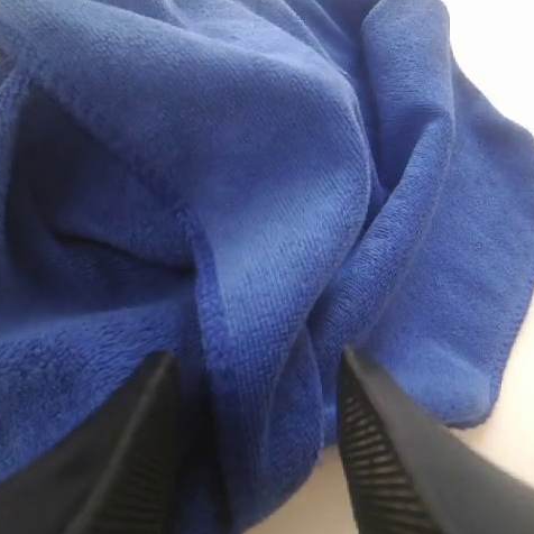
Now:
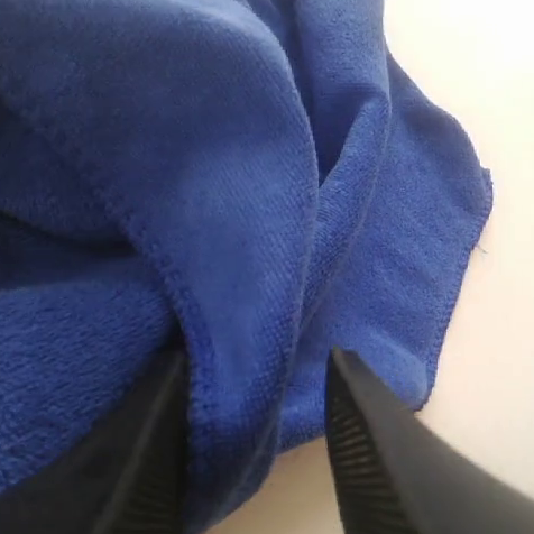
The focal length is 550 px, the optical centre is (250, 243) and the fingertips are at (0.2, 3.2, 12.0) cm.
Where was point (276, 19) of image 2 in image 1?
[345, 44]
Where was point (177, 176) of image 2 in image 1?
[246, 204]
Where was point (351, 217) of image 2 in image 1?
[412, 233]
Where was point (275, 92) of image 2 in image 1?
[333, 129]
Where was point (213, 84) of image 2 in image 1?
[280, 125]
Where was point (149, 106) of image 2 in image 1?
[225, 145]
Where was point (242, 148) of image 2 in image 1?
[304, 179]
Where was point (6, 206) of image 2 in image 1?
[111, 238]
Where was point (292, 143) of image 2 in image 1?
[347, 172]
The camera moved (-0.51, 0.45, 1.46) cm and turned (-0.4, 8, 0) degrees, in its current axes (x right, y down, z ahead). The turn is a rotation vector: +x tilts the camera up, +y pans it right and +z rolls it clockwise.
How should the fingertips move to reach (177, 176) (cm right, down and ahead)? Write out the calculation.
Match in image 1: (246, 204)
Lens distortion: small
Without the rotation = (246, 204) rotated by (0.4, -8, 0) degrees = (169, 200)
Disparity in y = 200 - 176 = 24 px
Pixels from centre = 200 - 243 = -43 px
Depth = (focal length × move down - pixels from centre × move ahead) / disparity = (550 × 0.45 - (-43) × 1.46) / 24 = (247.5 - (-62.78)) / 24 = 310.28 / 24 = 12.9 cm
Right of the camera = (x - centre x) × depth / focal length = (177 - 250) × 12.9 / 550 = -1.7 cm
Down from the camera = (y - centre y) × depth / focal length = (176 - 243) × 12.9 / 550 = -1.6 cm
From the fingertips = (right, down, depth) - fingertips = (-1.7, -1.6, 12.9) - (0.2, 3.2, 12.0) = (-1.9, -4.8, 0.9) cm
Between the fingers? no
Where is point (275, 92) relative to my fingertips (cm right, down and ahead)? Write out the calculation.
Match in image 1: (333, 129)
Lens distortion: small
Without the rotation = (333, 129) rotated by (0.4, -8, 0) degrees = (256, 126)
Disparity in y = 126 - 92 = 34 px
Pixels from centre = 126 - 243 = -117 px
Depth = (focal length × move down - pixels from centre × move ahead) / disparity = (550 × 0.45 - (-117) × 1.46) / 34 = (247.5 - (-170.82)) / 34 = 418.32 / 34 = 12.3 cm
Right of the camera = (x - centre x) × depth / focal length = (275 - 250) × 12.3 / 550 = 0.6 cm
Down from the camera = (y - centre y) × depth / focal length = (92 - 243) × 12.3 / 550 = -3.4 cm
From the fingertips = (right, down, depth) - fingertips = (0.6, -3.4, 12.3) - (0.2, 3.2, 12.0) = (0.4, -6.6, 0.3) cm
Between the fingers? no
